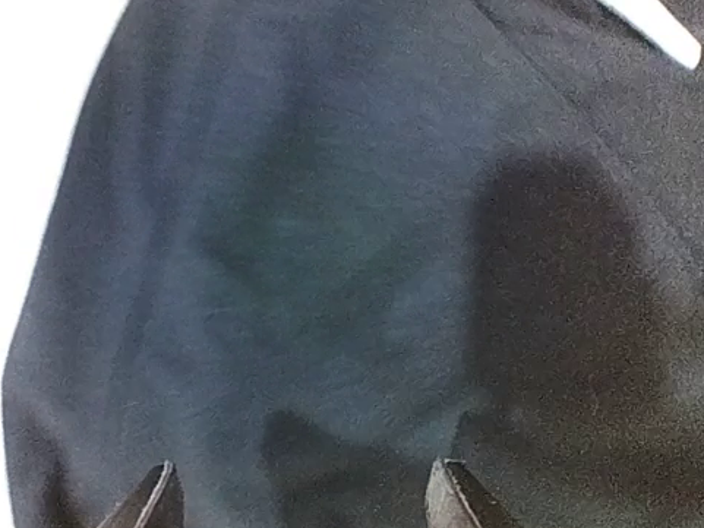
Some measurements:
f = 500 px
Which border of the image, left or right, is nearer to the white label seen at (649, 12)?
Answer: Right
Suppose two copies of the white label seen at (649, 12) slid sideways at the same speed in opposite directions. Which way, left or right, is the one that exits the photo first going?
Answer: Right
